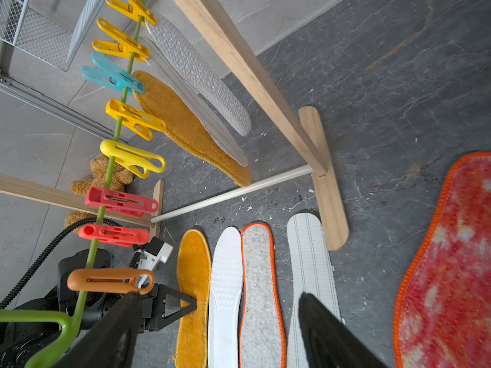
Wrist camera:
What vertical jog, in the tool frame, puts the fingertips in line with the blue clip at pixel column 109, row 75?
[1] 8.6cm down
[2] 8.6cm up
2

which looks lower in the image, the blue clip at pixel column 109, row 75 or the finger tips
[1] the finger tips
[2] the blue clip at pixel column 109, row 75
1

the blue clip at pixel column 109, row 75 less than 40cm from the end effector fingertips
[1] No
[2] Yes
2

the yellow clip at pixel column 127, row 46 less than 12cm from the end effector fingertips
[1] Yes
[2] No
2

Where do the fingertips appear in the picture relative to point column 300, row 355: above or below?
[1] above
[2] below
1

